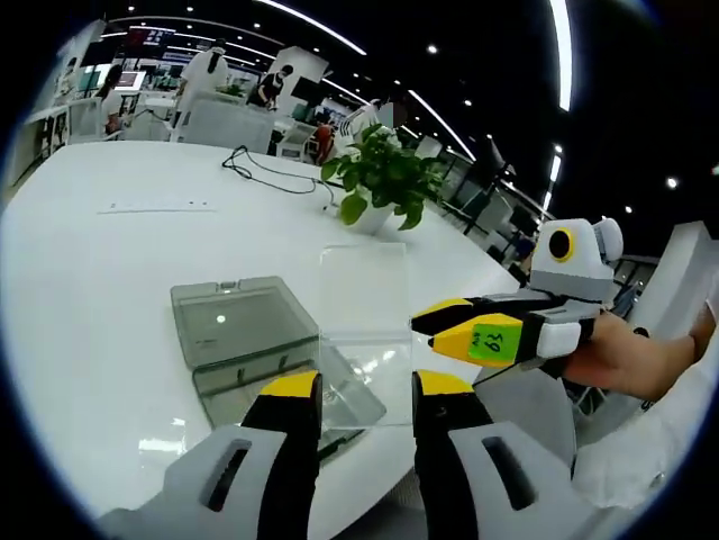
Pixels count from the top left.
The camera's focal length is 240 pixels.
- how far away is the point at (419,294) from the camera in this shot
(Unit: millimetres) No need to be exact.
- 569 mm
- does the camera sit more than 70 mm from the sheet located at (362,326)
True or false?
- True
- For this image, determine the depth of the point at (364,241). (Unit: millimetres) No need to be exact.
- 669 mm
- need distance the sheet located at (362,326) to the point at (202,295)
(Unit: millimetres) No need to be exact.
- 227 mm
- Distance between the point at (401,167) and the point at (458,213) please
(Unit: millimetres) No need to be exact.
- 1635 mm
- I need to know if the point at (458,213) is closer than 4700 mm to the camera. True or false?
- True
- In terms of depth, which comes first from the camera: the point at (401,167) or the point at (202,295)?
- The point at (202,295)
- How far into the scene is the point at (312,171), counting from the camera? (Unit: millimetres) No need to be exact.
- 1088 mm
